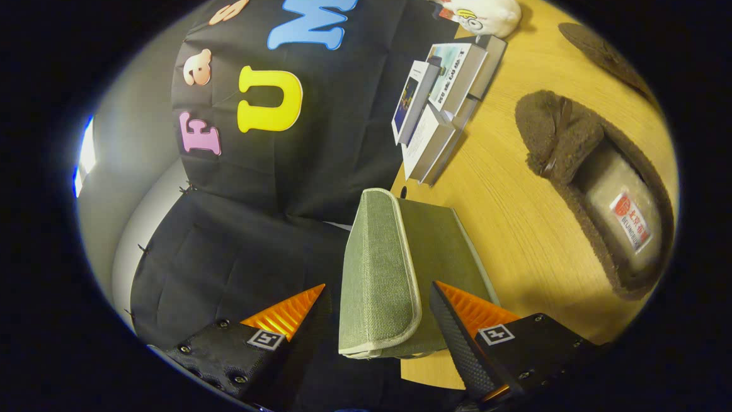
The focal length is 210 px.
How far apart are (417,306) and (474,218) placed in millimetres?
201

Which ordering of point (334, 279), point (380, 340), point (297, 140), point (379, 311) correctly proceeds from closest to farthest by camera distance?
point (380, 340) < point (379, 311) < point (297, 140) < point (334, 279)

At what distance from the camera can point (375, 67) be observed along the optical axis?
55.5 cm

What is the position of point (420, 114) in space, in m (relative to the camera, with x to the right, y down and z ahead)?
(0.119, -0.234, 0.411)

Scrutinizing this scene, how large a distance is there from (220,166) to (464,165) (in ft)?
3.889

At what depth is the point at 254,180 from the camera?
0.995 meters

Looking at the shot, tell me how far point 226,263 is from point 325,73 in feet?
3.421

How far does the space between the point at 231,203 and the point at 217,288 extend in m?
0.602

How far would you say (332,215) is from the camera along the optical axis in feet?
3.732

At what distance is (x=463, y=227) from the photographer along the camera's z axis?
0.323 meters

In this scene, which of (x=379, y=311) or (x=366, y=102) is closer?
(x=379, y=311)

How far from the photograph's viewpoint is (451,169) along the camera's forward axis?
394mm

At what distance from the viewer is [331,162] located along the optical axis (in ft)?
2.885

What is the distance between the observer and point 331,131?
2.528ft

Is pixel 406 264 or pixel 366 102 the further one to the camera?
pixel 366 102

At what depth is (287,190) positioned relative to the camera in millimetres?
1028

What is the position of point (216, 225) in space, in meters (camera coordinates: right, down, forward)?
(-0.853, 0.124, 0.947)

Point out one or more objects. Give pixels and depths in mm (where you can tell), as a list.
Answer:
- black cloth wall (254, 179): 993 mm
- wooden table (512, 223): 215 mm
- brown fuzzy slipper (591, 179)
- white plush toy (484, 9)
